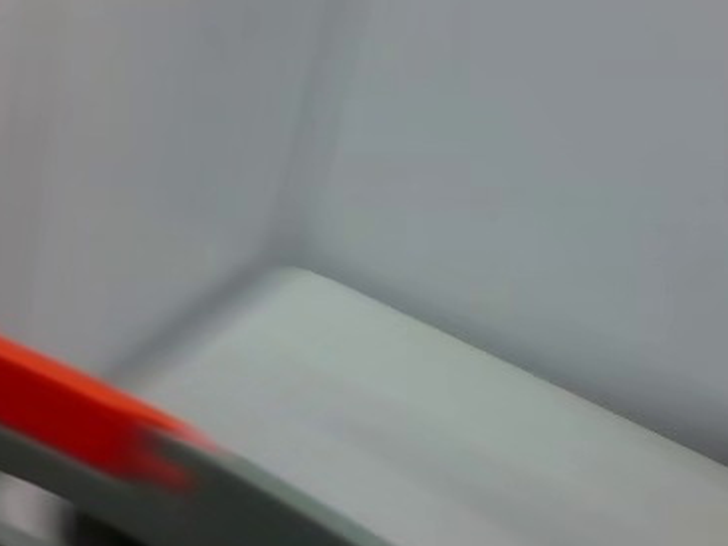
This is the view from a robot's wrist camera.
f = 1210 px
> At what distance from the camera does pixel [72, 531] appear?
394 mm
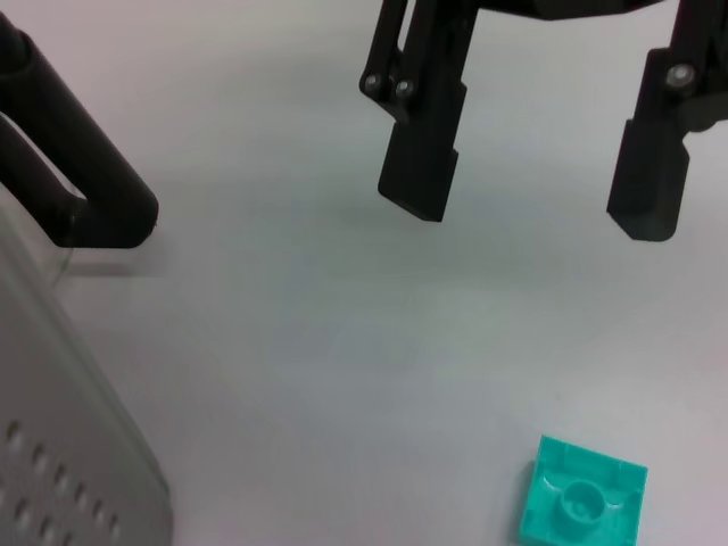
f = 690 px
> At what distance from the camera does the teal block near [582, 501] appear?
206 mm
